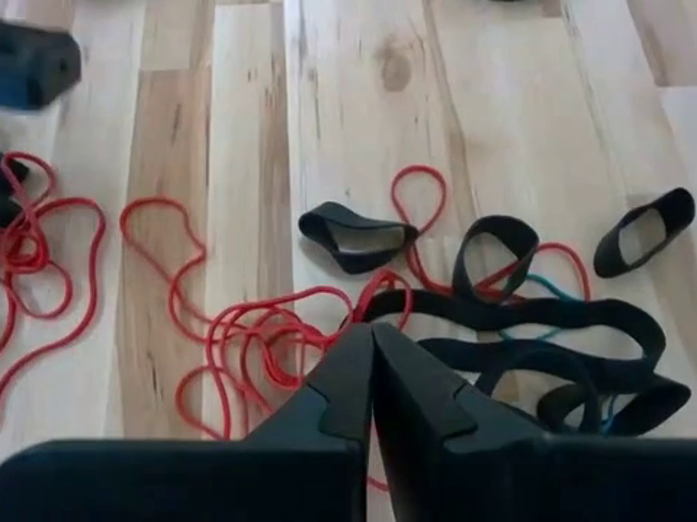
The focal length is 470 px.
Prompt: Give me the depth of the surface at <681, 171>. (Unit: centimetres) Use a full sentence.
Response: Along the camera's viewing axis, the surface at <681, 171> is 26.5 centimetres out.

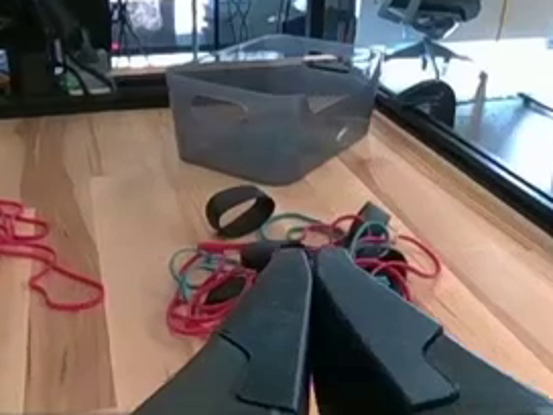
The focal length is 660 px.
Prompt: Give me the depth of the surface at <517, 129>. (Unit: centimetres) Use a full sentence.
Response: Along the camera's viewing axis, the surface at <517, 129> is 325.6 centimetres out.

